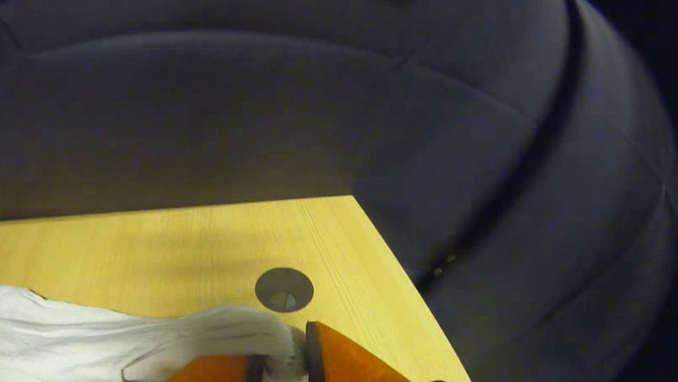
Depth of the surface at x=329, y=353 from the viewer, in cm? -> The surface at x=329, y=353 sits about 9.4 cm away.
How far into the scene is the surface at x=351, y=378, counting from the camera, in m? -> It's 0.073 m away.
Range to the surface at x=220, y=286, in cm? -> The depth is 20.6 cm.
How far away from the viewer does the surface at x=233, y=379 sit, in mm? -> Maybe 66 mm.
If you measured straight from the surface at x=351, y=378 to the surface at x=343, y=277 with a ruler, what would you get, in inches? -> It's about 6.8 in.
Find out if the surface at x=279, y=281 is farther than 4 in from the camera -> Yep.
